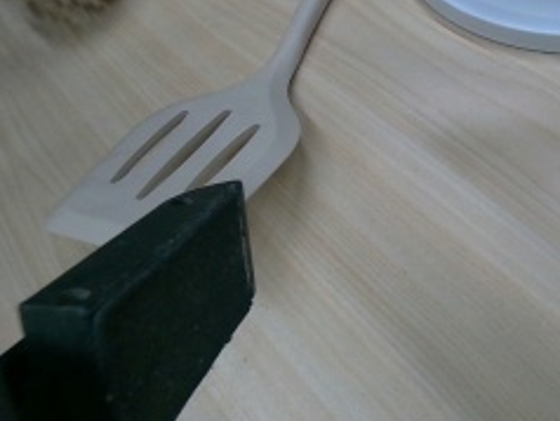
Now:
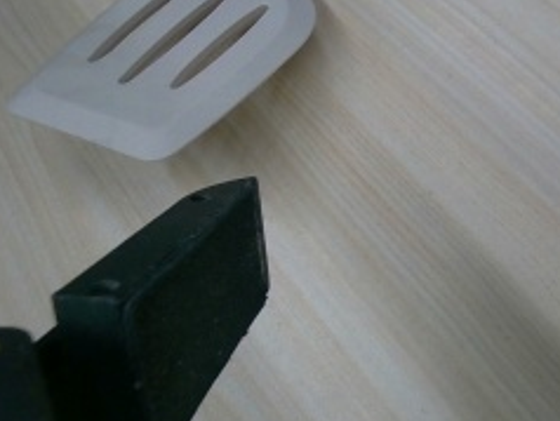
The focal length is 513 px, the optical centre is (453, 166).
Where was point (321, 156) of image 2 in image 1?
[309, 247]
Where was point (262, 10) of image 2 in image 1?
[255, 128]
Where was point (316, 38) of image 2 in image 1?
[302, 147]
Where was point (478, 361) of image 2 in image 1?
[454, 418]
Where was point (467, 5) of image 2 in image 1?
[427, 110]
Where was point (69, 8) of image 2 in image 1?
[88, 135]
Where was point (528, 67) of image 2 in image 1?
[481, 157]
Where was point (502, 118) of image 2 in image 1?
[462, 203]
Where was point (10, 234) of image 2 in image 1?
hidden
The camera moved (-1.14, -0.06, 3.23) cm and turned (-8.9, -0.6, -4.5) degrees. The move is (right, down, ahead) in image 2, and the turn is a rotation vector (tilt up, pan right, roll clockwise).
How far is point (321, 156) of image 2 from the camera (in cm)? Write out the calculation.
In image 1: (309, 247)
Lens distortion: small
With the camera's turn undone = (309, 247) rotated by (8.9, 0.6, 4.5) degrees = (314, 155)
Shift in x = 314 - 321 = -7 px, too small to triangulate
Depth by eye ~ 19.0 cm
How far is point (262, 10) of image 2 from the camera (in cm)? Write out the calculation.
In image 1: (255, 128)
Lens distortion: small
With the camera's turn undone = (255, 128) rotated by (8.9, 0.6, 4.5) degrees = (263, 31)
Shift in y = 31 - 10 = 21 px
Pixels from centre = 31 - 166 = -135 px
Depth = (focal length * move down - pixels from centre * move ahead) / shift = (513 * (-0.06) - (-135) * 3.23) / 21 = (-30.78 - (-436.05)) / 21 = 405.27 / 21 = 19.3 cm
